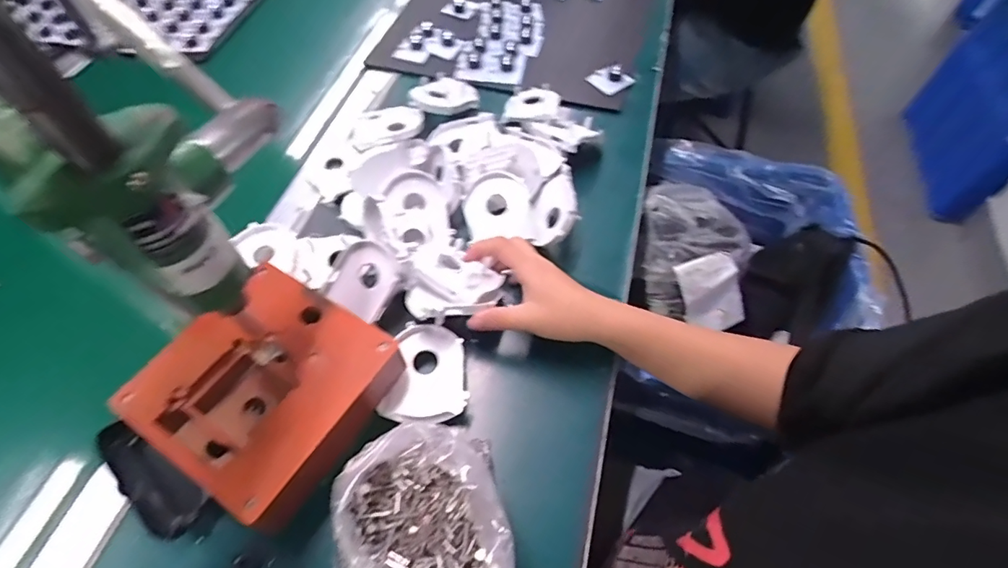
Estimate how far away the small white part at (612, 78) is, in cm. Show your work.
Edges: (588, 84), (622, 65)
Real span ≈ 5.2 cm
Span in pixels = √((622 - 588)² + (84 - 65)²) = 39 px
Focal length ≈ 490 px
Depth = focal length · real span / span in pixels = 490 · 5.2 / 39 = 65.3 cm
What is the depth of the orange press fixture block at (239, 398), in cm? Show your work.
Edges: (332, 302), (184, 474)
Real span ≈ 17.6 cm
Span in pixels = √((332 - 184)² + (474 - 302)²) = 227 px
Depth = focal length · real span / span in pixels = 490 · 17.6 / 227 = 38.0 cm
